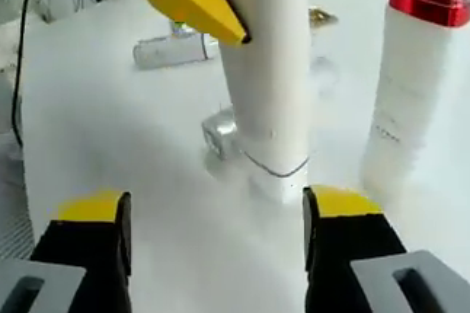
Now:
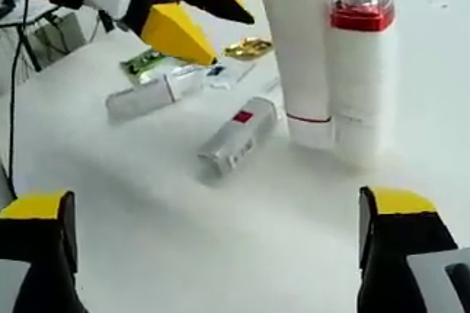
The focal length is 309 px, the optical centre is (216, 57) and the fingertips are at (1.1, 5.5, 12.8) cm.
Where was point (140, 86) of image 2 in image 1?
[174, 36]
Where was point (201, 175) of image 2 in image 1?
[204, 151]
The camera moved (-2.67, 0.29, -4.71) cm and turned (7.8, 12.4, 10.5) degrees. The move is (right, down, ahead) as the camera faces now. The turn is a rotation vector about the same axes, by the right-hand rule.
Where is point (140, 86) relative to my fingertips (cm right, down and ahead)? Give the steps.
Same point in image 1: (174, 36)
Lens distortion: small
Corrected for the turn = (174, 36) rotated by (-7.8, -12.4, -10.5) degrees = (103, 93)
Shift in x = 103 - 140 = -37 px
Pixels from centre = 103 - 216 = -113 px
Depth = (focal length · move right - pixels from centre · move ahead) / shift = (309 · (-2.67) - (-113) · (-4.71)) / (-37) = (-825.03 - 532.23) / (-37) = -1357.26 / (-37) = 36.7 cm
Right of the camera ≈ -9.3 cm
Down from the camera ≈ 3.5 cm
Offset = (right, down, depth) - fingertips = (-9.3, 3.5, 36.7) - (1.1, 5.5, 12.8) = (-10.4, -2.0, 23.9) cm
Between the fingers? no
